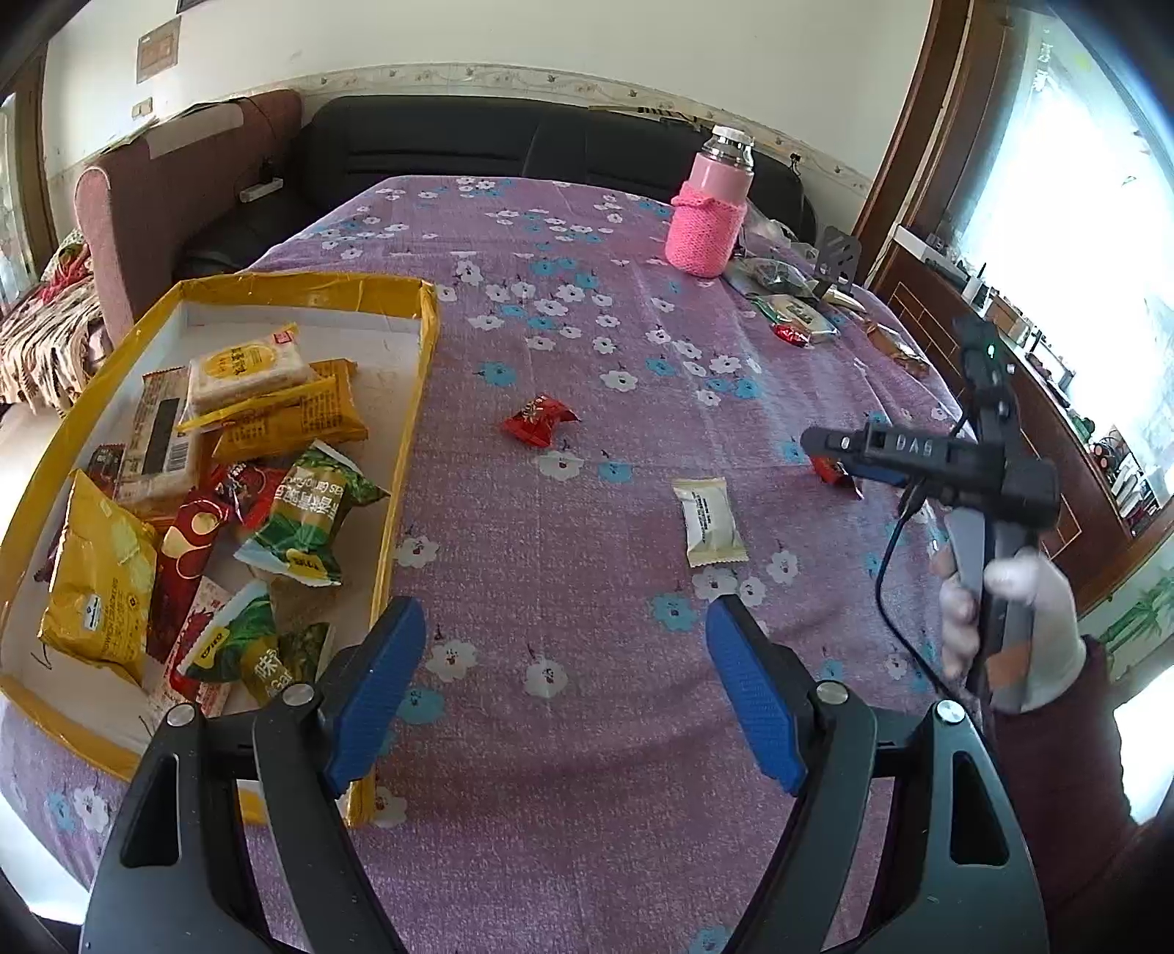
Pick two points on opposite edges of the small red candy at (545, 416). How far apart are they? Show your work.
Physical size ≈ 3.2 cm
Endpoints: (520, 440), (560, 402)
Size in the image = √((560 − 520)² + (440 − 402)²) = 55 px
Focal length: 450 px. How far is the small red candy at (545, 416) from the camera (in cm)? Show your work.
Depth = focal length × physical size ÷ size in the image = 450 × 3.2 ÷ 55 = 26.2 cm
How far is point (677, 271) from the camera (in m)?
0.47
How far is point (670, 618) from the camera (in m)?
0.21
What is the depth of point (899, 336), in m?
0.47
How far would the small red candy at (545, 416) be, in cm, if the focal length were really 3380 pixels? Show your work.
Depth = focal length × physical size ÷ size in the image = 3380 × 3.2 ÷ 55 = 196.7 cm
